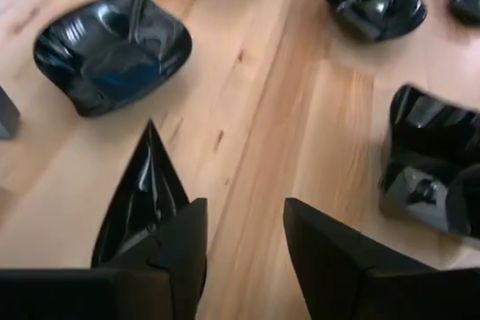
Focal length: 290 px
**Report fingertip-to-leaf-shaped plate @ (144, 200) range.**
6.1 centimeters.

